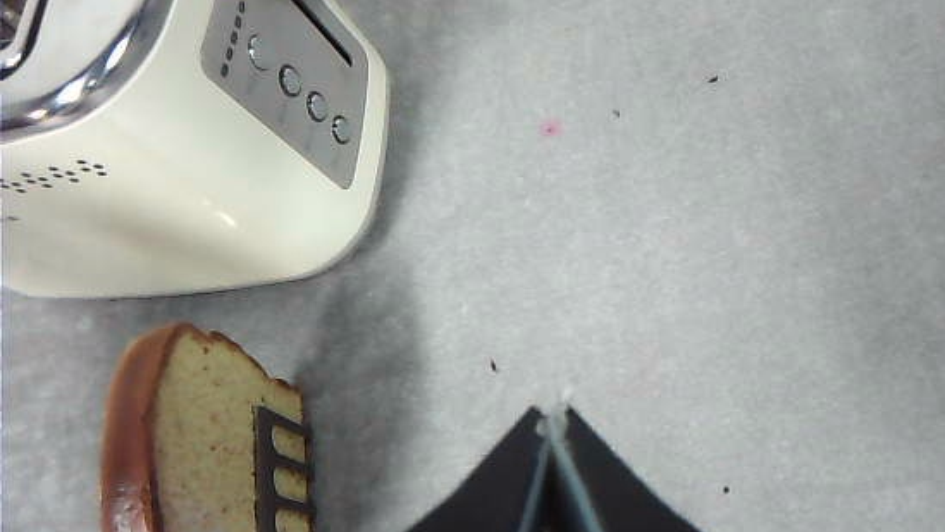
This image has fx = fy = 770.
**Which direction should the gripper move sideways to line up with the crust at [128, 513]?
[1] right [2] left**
[2] left

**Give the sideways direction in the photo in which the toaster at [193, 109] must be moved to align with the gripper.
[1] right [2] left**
[1] right

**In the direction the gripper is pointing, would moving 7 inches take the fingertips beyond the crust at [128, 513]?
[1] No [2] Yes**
[2] Yes

